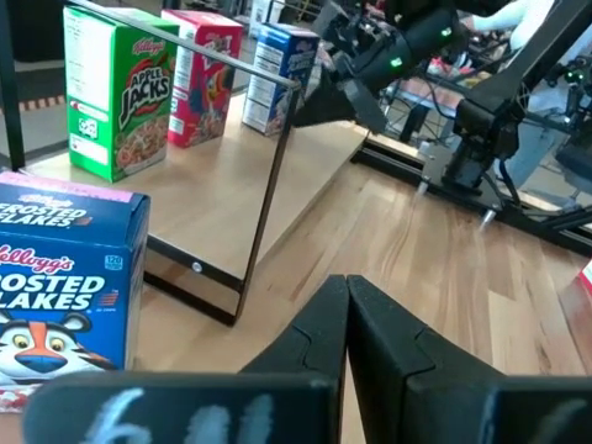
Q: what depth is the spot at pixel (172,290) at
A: 312 mm
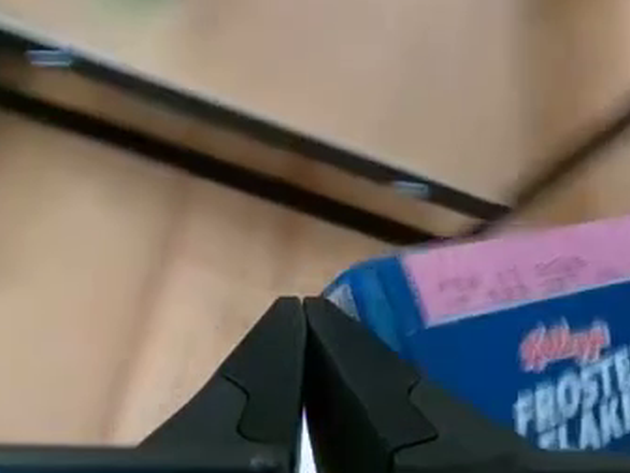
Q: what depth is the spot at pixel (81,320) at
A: 196 mm
